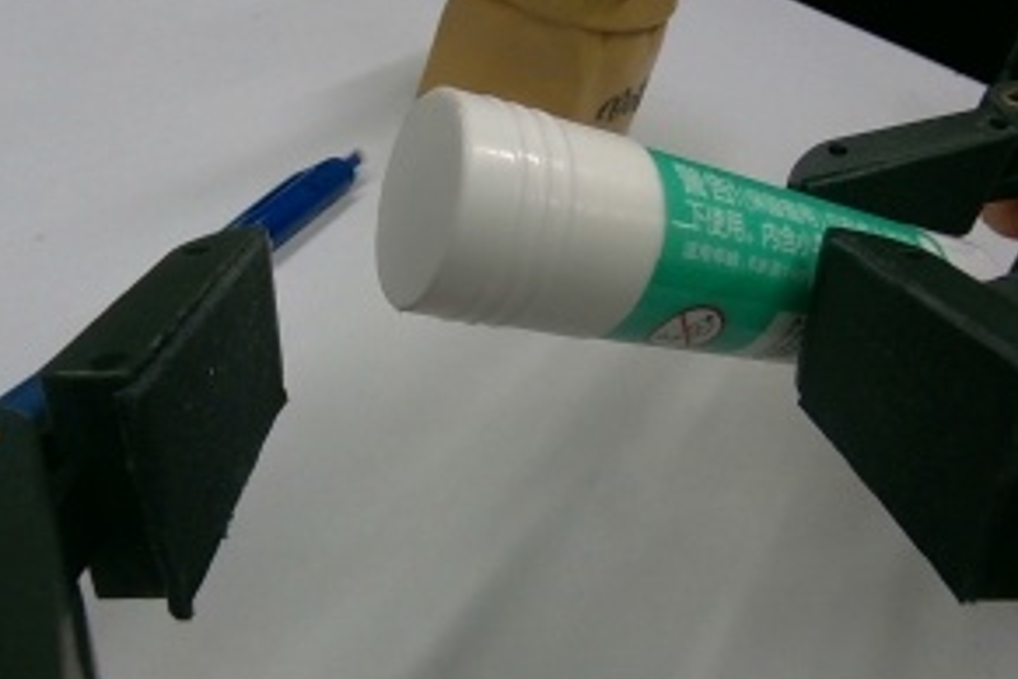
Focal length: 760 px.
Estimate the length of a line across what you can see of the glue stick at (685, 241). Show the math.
Physical size ≈ 2.5 cm
Edge pixels: (663, 343), (702, 165)
Apparent size = √((702 - 663)² + (343 - 165)²) = 182 px
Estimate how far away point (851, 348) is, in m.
0.09
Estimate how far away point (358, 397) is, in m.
0.19
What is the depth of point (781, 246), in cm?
10.6
